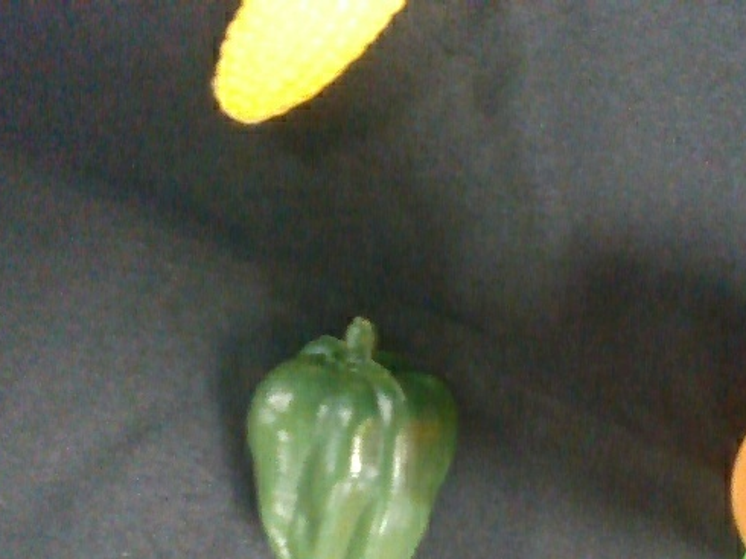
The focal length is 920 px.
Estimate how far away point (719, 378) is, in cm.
24.1
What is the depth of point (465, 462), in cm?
24.3
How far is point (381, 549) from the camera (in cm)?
20.9
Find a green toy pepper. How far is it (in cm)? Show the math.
Position in the image: (350, 430)
Edge pixels: (249, 414), (435, 493)
Size in the image = sqrt((435 - 249)^2 + (493 - 414)^2) = 202 px
True size: about 4.6 cm
Distance from the camera = focal length * true size / size in the image = 920 * 4.6 / 202 = 21.0 cm
